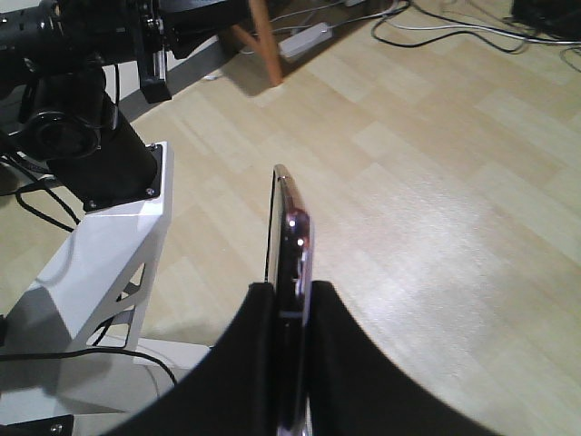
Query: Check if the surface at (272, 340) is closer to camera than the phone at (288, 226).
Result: yes
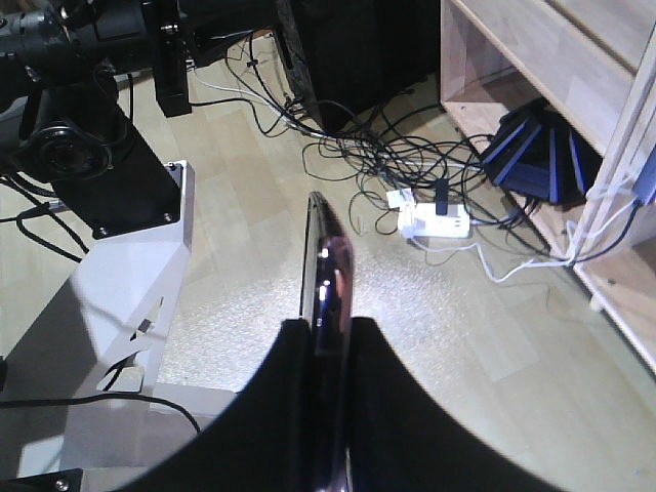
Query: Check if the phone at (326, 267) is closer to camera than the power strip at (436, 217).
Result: yes
